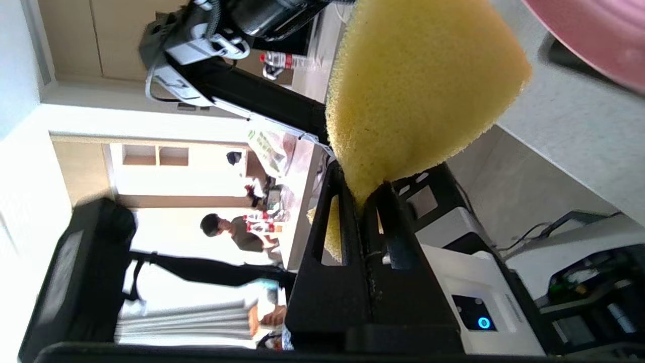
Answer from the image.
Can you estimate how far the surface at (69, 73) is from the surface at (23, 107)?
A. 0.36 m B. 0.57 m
B
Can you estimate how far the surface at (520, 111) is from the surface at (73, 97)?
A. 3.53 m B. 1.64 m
A
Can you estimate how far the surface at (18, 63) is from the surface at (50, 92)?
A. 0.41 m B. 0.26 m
A
